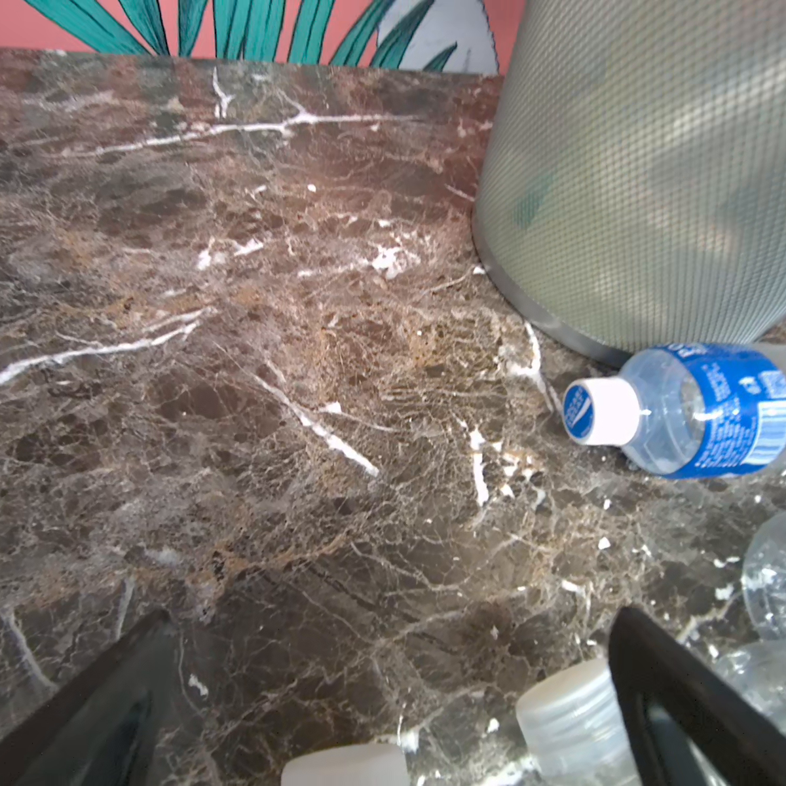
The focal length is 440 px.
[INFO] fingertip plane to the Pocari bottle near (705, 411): 105 mm
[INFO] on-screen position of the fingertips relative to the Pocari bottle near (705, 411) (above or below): below
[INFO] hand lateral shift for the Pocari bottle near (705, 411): 142 mm to the right
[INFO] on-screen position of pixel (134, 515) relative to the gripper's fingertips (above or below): above
